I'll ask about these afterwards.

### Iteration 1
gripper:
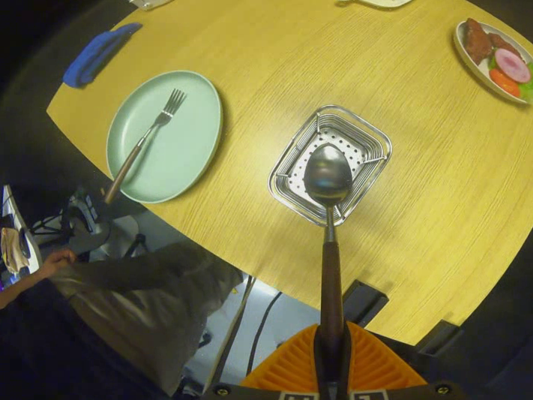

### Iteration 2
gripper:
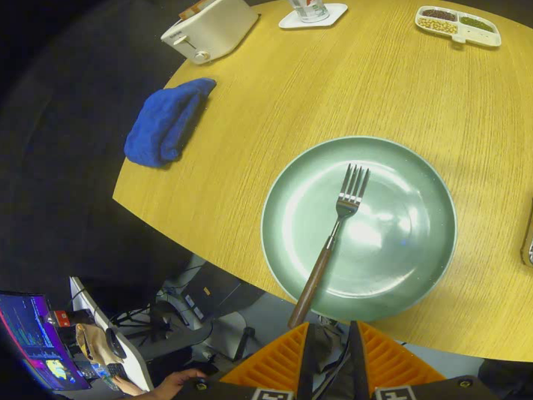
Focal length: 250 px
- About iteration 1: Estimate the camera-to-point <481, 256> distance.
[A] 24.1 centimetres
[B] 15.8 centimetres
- A
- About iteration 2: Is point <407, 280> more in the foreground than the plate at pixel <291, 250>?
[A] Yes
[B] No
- A
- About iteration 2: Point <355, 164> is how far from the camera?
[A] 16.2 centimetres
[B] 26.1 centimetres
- B
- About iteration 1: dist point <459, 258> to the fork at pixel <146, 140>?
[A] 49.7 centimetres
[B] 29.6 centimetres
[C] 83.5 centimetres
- A
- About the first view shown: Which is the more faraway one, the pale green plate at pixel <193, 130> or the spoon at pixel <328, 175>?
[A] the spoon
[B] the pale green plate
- B
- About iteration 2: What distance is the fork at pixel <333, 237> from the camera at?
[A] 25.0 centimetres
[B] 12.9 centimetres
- A
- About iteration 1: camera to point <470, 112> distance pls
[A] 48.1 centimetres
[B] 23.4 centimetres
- B
